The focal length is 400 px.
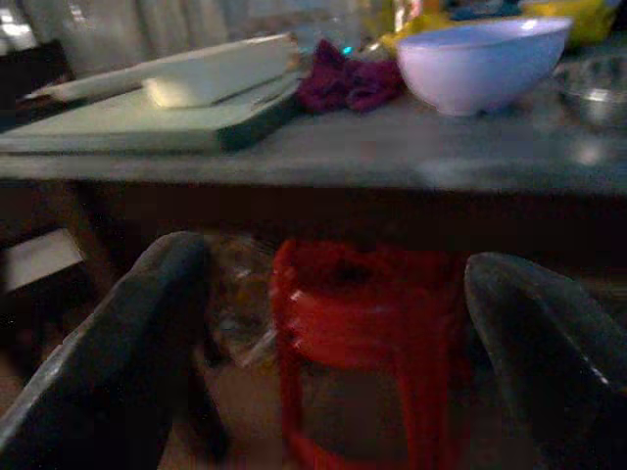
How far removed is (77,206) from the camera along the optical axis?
1.535ft

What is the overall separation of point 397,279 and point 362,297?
2.24 inches

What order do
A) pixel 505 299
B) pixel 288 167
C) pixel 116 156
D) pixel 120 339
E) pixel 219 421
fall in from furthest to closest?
pixel 219 421 → pixel 116 156 → pixel 288 167 → pixel 505 299 → pixel 120 339

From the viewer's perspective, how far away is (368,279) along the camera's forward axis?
0.577m

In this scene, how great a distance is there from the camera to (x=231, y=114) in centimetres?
37.9

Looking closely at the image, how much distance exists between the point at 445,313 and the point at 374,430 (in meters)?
0.440

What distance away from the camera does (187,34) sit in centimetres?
96.7

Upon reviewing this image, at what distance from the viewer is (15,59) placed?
0.878m

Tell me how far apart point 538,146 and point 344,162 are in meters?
0.134

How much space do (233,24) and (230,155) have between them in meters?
0.720

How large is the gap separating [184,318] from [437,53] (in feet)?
1.021

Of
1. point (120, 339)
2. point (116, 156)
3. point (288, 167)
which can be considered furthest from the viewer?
point (116, 156)

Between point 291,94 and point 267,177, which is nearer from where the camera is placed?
point 267,177

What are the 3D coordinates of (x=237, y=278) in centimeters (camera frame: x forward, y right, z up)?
(91.4, -19.1, -9.5)

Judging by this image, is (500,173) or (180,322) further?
(500,173)

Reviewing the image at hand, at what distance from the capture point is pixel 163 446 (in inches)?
2.90

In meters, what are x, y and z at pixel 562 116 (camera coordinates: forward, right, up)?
(0.310, 0.191, 0.096)

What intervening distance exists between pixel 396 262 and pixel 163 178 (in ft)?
1.175

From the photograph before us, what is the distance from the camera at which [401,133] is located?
330mm

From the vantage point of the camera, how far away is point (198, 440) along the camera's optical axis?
824 mm

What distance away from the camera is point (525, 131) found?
0.966 ft

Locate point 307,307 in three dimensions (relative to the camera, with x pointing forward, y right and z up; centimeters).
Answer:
(58.8, -1.9, -10.5)

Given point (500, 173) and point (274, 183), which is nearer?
point (500, 173)
